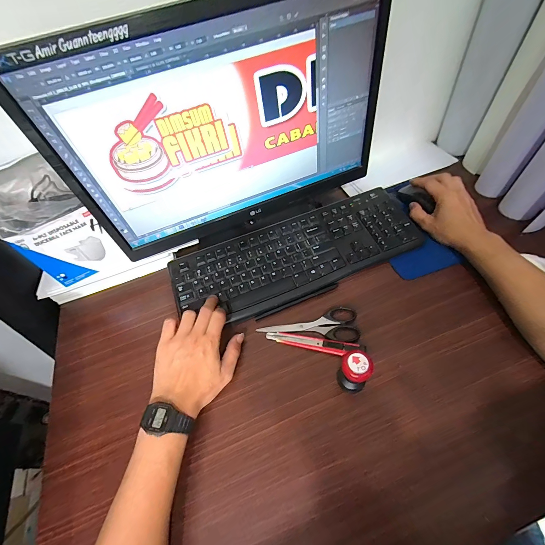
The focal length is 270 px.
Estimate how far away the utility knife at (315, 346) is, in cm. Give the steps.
Opposite edges: (265, 335), (365, 352)
True size parallel to the image plane ≈ 14.8 cm
Apparent size = √((365 - 265)² + (352 - 335)²) = 101 px
Depth = focal length × true size / apparent size = 270 × 14.8 / 101 = 39.6 cm
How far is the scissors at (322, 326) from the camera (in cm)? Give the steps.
Opposite edges: (257, 328), (359, 339)
True size parallel to the image plane ≈ 15.9 cm
Apparent size = √((359 - 257)² + (339 - 328)²) = 103 px
Depth = focal length × true size / apparent size = 270 × 15.9 / 103 = 41.7 cm
